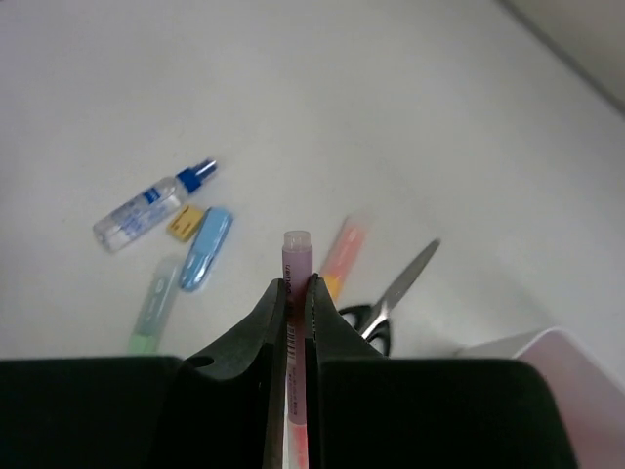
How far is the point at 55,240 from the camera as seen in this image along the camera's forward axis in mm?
376

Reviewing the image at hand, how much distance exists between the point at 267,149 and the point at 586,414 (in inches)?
13.86

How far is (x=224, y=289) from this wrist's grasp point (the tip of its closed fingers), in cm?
23.1

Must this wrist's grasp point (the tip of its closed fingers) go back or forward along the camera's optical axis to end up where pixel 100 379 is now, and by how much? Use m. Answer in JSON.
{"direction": "back", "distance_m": 0.116}

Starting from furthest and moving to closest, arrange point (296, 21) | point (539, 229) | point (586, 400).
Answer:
1. point (296, 21)
2. point (539, 229)
3. point (586, 400)

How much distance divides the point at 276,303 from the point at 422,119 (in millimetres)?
376

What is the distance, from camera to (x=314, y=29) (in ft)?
1.55

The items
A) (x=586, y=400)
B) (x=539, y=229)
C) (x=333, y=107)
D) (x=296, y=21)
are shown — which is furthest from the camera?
(x=296, y=21)

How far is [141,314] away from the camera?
351mm

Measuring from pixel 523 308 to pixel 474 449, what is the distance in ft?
1.26

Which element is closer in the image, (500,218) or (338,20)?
(500,218)

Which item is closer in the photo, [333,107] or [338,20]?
[333,107]

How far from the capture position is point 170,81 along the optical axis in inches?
17.45

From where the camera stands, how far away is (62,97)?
0.43 metres

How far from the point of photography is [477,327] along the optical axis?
1.169 ft

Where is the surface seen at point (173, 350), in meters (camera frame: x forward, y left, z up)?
(0.345, 0.127, -0.101)

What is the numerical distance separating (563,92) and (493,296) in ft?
0.89

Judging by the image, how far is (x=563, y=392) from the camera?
25.1 centimetres

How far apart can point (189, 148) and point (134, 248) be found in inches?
4.78

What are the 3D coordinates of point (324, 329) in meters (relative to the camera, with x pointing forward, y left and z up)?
(0.093, -0.002, -0.022)

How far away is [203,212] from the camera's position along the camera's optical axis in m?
0.38

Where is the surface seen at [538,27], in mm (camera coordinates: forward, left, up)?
(487, -286, 267)

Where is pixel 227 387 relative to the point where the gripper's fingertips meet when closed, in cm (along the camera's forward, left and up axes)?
(-10.6, 0.5, 0.2)

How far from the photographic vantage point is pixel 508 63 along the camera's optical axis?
461mm

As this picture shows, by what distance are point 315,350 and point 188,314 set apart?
302mm

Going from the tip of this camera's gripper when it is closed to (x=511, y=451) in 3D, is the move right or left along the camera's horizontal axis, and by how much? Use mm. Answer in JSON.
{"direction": "right", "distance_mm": 20}
